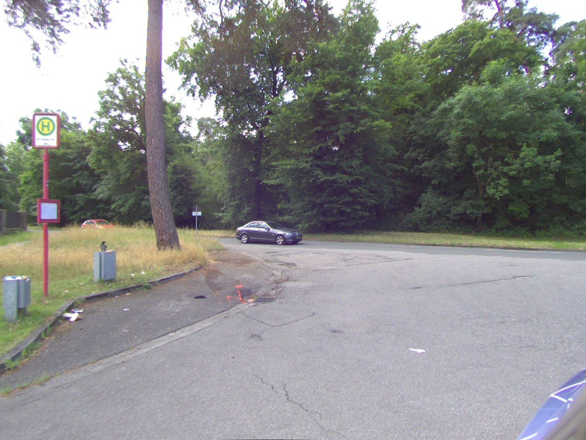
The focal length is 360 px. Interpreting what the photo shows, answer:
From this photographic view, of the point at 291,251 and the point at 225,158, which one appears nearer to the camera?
the point at 291,251

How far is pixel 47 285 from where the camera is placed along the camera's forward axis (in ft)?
25.0

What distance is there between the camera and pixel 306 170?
27984mm

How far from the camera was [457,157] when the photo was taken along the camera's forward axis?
28159 mm

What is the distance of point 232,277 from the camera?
10325 mm

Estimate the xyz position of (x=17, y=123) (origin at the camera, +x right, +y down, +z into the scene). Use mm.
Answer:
(-48666, -16357, 61035)

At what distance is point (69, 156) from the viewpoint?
159 ft

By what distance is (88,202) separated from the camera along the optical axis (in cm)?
5100

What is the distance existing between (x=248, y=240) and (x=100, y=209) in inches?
1321

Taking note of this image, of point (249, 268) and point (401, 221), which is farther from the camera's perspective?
point (401, 221)

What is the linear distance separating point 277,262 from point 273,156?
2129cm

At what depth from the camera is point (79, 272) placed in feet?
29.9

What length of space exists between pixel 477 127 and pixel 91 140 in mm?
39205

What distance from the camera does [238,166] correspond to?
3158 centimetres

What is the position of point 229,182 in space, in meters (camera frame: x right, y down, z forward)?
(-5.88, -3.34, 32.92)

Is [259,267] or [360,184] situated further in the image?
[360,184]

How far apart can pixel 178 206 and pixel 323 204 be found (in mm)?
18120

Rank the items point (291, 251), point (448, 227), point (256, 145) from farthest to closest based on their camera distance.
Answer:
1. point (256, 145)
2. point (448, 227)
3. point (291, 251)

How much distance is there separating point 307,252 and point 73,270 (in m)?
10.3

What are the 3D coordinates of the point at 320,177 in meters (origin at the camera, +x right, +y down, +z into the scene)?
(1.97, -3.02, 26.73)

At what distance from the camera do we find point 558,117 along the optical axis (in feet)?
79.5

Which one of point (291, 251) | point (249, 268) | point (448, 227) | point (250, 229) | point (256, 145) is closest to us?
point (249, 268)

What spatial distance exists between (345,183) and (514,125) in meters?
12.0
